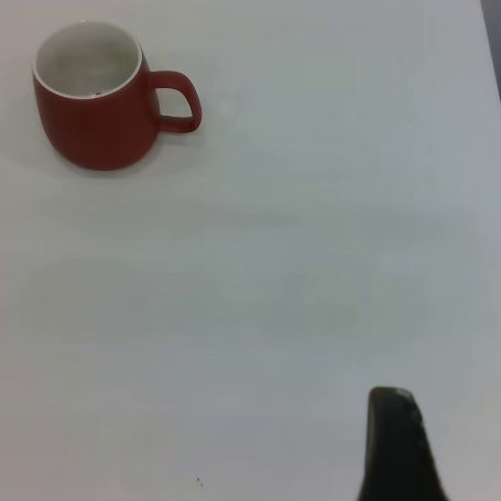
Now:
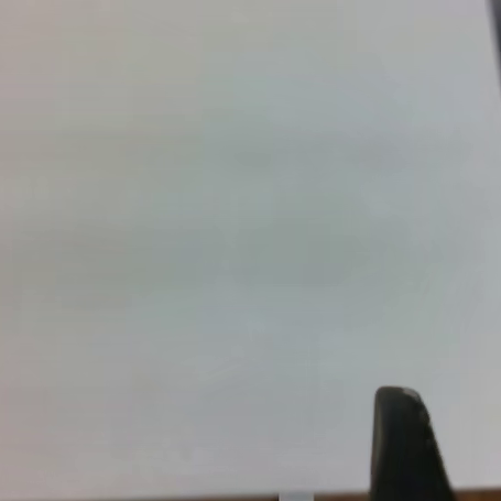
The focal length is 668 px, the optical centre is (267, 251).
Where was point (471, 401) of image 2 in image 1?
[485, 456]
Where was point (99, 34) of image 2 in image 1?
hidden
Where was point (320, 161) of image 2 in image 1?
[338, 220]
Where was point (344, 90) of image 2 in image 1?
[361, 155]
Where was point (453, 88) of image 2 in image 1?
[464, 156]
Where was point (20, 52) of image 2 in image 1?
hidden
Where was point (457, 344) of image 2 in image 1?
[470, 399]
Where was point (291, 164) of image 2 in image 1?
[310, 222]
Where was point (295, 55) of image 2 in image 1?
[316, 122]
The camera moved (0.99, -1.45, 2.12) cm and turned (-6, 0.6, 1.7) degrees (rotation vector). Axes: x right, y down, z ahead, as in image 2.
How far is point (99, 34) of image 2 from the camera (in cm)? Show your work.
In image 1: hidden, so can't triangulate
Depth ≈ 55.5 cm
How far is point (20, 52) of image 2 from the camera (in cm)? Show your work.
In image 1: hidden, so can't triangulate
Depth ≈ 54.4 cm
